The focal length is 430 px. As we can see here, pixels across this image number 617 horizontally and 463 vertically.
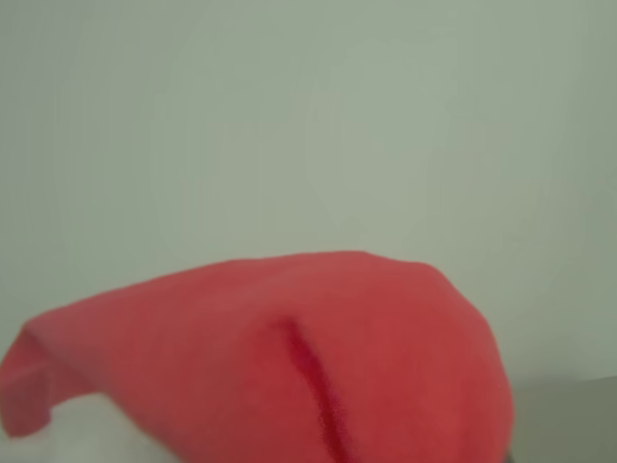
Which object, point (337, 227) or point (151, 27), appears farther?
point (337, 227)

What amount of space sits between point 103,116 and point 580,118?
0.620 m

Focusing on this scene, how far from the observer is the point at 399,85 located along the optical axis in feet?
1.717

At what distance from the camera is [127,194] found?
0.492m

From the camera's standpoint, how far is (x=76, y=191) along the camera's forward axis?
47.8 cm

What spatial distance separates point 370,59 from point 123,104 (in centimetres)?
26.4

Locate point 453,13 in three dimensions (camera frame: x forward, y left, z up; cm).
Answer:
(50.4, -17.4, 26.7)

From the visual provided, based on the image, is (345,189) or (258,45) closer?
(258,45)

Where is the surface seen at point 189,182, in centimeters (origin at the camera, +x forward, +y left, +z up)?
(50.5, 12.6, 5.3)

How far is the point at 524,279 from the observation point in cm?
66.6

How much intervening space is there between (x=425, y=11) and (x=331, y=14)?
11.7cm

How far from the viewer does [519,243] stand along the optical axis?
25.14 inches

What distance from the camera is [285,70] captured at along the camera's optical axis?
49.0 centimetres

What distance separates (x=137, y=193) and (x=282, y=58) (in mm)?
209

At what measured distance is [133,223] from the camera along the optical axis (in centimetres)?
50.3

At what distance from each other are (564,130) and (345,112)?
347 mm

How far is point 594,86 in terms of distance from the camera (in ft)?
1.903

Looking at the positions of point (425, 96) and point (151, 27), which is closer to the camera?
point (151, 27)

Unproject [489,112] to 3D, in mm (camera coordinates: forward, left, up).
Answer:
(553, -242, 163)

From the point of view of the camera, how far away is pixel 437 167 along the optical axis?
56.5cm

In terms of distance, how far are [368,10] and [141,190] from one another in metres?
0.316
